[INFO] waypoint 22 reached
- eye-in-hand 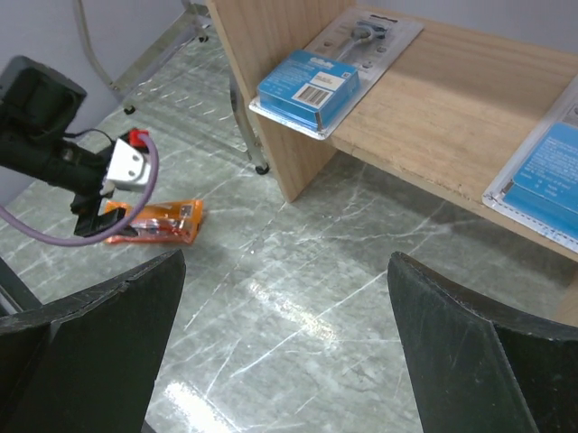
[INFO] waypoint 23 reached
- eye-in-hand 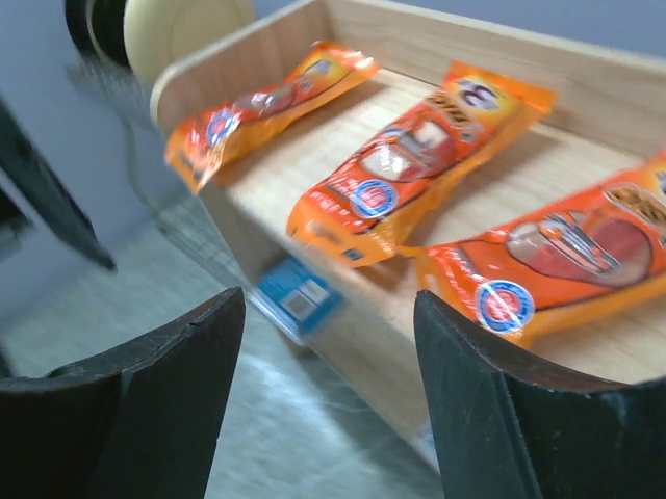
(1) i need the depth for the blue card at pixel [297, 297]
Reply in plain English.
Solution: I'd estimate 46.1 cm.
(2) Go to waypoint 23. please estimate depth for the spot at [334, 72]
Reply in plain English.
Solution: It's about 33.3 cm away.
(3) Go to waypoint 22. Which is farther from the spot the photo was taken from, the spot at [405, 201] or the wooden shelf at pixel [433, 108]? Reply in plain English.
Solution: The spot at [405, 201] is more distant.
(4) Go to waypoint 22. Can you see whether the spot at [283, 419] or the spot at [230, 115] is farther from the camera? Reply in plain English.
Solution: Probably the spot at [230, 115].
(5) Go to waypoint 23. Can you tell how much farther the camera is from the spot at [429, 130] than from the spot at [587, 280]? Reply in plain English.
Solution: That's about 6.6 cm.
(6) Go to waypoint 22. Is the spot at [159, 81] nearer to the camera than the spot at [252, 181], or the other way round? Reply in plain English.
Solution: Closer: the spot at [252, 181]
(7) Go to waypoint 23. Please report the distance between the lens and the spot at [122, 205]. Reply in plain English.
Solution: The depth is 90.9 cm.
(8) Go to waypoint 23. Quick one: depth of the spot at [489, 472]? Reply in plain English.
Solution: Depth: 7.3 cm.
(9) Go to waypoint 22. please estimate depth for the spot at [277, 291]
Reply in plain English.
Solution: Maybe 49.7 cm.
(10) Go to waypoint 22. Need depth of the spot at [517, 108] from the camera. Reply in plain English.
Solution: It's roughly 31.3 cm from the lens.
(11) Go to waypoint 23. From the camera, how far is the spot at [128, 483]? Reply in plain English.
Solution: 7.4 cm or so.
